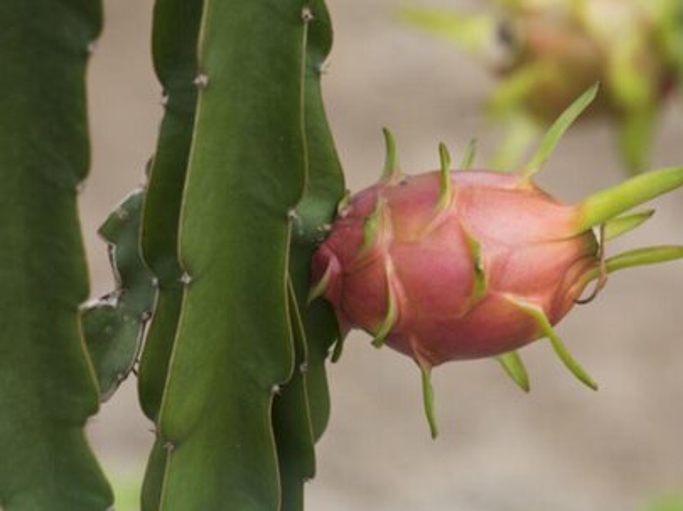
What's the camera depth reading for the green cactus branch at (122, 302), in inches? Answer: 43.2 inches.
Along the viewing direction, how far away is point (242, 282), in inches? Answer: 40.4 inches.
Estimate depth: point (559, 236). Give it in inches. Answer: 41.4 inches.
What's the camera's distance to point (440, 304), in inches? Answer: 41.1 inches.
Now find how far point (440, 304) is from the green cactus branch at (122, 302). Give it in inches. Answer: 5.4 inches.
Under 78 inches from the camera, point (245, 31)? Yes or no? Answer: Yes.
